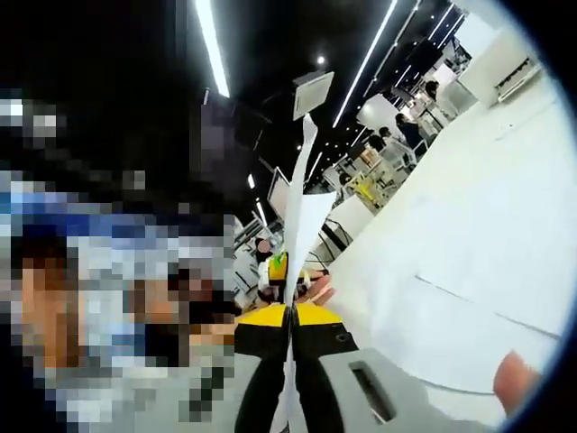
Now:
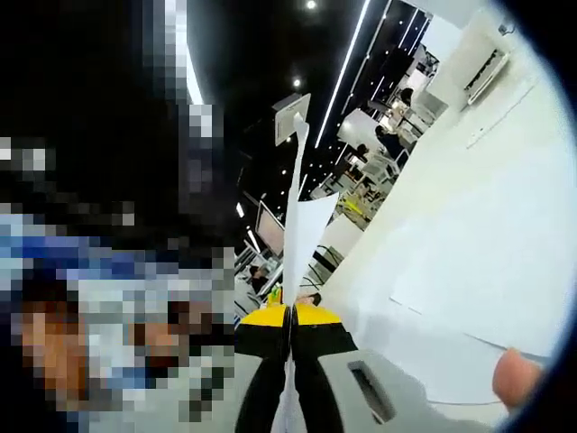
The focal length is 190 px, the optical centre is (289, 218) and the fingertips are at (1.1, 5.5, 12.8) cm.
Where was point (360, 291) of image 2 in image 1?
[372, 271]
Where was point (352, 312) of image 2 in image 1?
[365, 292]
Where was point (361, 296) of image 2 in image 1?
[373, 275]
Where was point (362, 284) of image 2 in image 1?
[375, 264]
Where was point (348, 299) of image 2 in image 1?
[359, 278]
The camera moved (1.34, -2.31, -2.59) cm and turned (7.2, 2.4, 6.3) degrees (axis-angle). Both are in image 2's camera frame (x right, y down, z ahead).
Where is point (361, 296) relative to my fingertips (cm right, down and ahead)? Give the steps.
Same point in image 1: (373, 275)
Lens distortion: too large to triangulate
Estimated depth ≈ 30.7 cm
Right of the camera ≈ 13.0 cm
Down from the camera ≈ 14.1 cm
Offset = (right, down, depth) − fingertips = (13.0, 14.1, 30.7) − (1.1, 5.5, 12.8) = (11.9, 8.6, 17.9) cm
Would the fingertips close on that exact spot? no
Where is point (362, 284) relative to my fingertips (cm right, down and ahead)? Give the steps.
Same point in image 1: (375, 264)
Lens distortion: too large to triangulate
Estimated depth ≈ 34.0 cm
Right of the camera ≈ 14.5 cm
Down from the camera ≈ 13.0 cm
Offset = (right, down, depth) − fingertips = (14.5, 13.0, 34.0) − (1.1, 5.5, 12.8) = (13.4, 7.5, 21.2) cm
Would the fingertips close on that exact spot? no
